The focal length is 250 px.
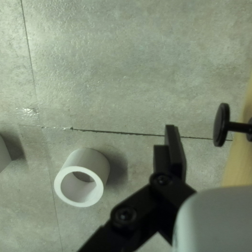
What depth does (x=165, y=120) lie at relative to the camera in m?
0.299

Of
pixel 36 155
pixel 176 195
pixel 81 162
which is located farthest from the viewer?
pixel 36 155

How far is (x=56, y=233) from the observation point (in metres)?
0.420

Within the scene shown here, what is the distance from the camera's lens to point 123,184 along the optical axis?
35.4 centimetres

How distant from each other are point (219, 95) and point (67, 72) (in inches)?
6.87

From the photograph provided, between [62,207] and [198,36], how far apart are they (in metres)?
0.309

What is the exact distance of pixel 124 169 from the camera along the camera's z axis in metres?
0.341

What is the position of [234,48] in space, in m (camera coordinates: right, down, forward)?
(0.113, -0.080, 0.251)

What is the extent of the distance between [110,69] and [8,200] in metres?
0.267

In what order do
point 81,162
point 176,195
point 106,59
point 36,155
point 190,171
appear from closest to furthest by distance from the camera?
point 176,195
point 106,59
point 81,162
point 190,171
point 36,155

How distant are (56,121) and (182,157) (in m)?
0.237

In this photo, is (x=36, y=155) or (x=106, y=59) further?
(x=36, y=155)

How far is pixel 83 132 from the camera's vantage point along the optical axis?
323 millimetres

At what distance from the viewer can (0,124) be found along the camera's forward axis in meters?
0.337

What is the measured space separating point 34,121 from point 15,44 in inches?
3.72

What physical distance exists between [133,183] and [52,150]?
120 mm

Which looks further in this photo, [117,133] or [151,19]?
[117,133]

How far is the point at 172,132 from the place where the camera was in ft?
0.435

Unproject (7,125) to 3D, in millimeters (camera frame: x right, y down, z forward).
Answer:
(-152, 0, 336)

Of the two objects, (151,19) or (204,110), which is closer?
(151,19)

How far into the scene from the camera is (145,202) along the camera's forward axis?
0.101 meters

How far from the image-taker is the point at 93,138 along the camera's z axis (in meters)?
0.325

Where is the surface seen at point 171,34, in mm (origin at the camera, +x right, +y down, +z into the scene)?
(47, -94, 255)
